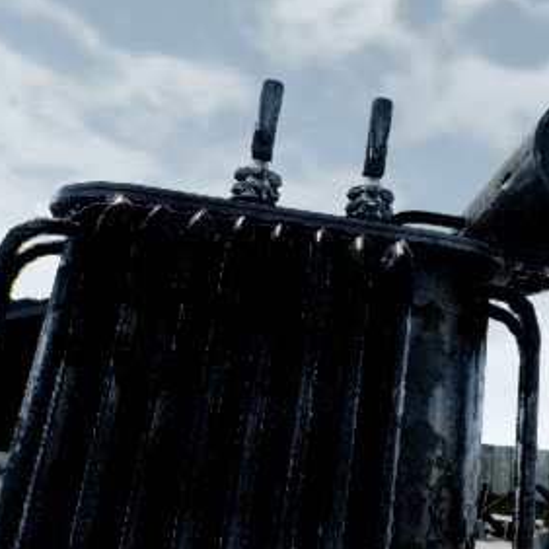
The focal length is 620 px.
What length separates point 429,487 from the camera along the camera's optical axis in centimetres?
320

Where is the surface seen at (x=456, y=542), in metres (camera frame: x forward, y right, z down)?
(3.20, 0.97, 1.41)

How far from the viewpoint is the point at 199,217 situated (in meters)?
3.06

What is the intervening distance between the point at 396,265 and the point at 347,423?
2.59ft

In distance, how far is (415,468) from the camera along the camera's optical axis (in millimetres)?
3208

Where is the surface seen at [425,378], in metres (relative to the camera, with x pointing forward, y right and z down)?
(3.33, 0.83, 0.57)

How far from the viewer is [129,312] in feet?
9.32

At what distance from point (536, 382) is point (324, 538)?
56.7 inches

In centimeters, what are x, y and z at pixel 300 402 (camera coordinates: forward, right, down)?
(274, 13, 56)

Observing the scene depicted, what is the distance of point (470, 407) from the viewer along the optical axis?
345 cm

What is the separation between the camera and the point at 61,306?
141 inches

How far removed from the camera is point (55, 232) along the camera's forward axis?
11.9 feet

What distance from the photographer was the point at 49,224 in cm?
357

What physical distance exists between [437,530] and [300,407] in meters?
1.13

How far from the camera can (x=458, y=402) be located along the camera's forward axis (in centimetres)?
336
